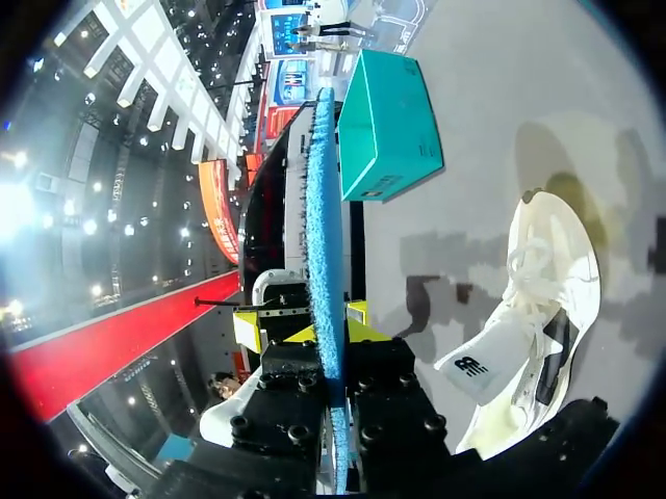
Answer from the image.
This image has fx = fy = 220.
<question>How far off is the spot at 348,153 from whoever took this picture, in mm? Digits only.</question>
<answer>695</answer>
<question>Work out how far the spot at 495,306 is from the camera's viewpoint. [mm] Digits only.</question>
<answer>249</answer>
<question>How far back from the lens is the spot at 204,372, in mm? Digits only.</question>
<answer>5427</answer>
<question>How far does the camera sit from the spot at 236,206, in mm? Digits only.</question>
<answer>5997</answer>
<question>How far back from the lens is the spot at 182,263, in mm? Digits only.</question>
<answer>5330</answer>
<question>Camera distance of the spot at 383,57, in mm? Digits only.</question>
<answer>360</answer>
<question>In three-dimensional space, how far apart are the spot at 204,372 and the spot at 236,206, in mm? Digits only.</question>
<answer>5720</answer>
